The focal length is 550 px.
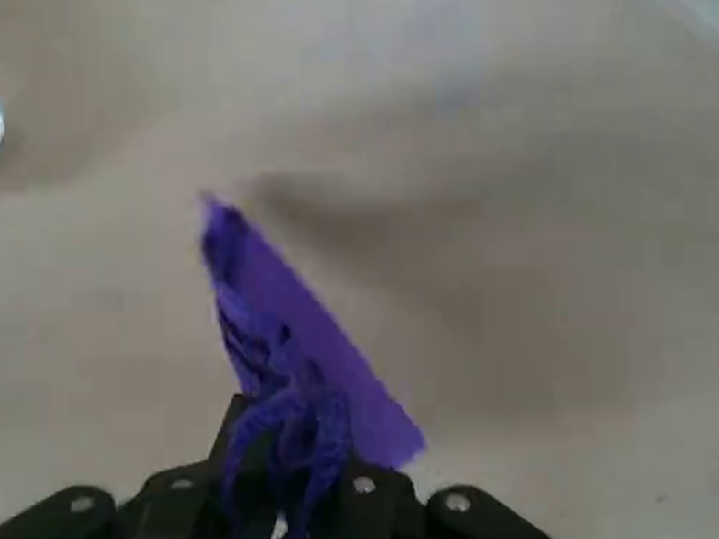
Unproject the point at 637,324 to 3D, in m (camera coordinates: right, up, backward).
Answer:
(0.231, -0.045, -0.470)

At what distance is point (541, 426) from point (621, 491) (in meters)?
0.106

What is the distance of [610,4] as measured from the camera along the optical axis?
0.382m

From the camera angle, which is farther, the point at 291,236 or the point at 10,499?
the point at 10,499

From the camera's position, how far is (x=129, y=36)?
407 mm

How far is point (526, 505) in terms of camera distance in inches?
21.70

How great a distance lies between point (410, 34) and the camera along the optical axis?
0.396m

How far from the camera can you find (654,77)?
0.398 meters

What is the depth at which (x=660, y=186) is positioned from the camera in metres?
0.427

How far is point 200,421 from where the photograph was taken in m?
0.540

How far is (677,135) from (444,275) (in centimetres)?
20.0

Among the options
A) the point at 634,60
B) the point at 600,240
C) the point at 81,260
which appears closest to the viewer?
the point at 634,60

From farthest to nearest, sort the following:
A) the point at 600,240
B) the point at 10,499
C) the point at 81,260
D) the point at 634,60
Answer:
the point at 10,499 > the point at 81,260 > the point at 600,240 > the point at 634,60

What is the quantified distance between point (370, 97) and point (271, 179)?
10.3cm

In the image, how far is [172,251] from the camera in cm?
47.4

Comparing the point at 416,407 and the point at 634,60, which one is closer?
the point at 634,60

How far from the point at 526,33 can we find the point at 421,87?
8.1 centimetres

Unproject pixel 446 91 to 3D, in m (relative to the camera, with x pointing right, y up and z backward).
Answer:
(0.064, 0.133, -0.410)

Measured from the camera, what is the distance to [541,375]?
19.49 inches

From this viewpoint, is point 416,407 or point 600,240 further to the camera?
point 416,407

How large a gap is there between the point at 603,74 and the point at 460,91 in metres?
0.101

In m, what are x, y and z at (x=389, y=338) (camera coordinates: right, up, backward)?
(0.026, -0.060, -0.491)

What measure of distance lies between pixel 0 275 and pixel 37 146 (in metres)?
0.137
